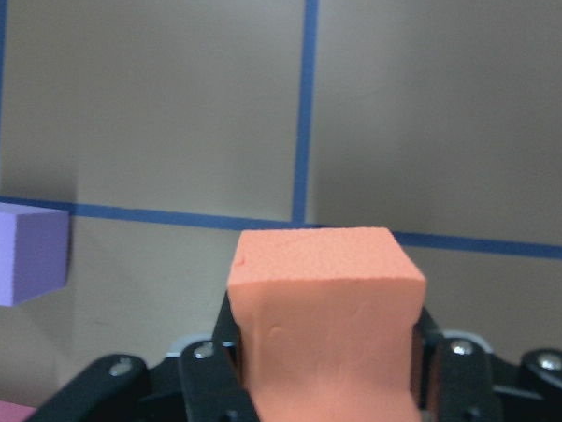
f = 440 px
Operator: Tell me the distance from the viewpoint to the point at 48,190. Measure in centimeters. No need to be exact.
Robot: 32 cm
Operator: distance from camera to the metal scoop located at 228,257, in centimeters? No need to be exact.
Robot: Metal scoop not found
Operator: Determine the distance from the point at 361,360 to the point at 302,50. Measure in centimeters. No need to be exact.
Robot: 24 cm
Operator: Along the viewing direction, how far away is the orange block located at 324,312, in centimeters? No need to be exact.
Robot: 13 cm
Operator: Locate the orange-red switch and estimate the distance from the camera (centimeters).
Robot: Not in view
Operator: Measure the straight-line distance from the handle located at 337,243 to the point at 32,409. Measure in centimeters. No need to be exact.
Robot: No handle in view
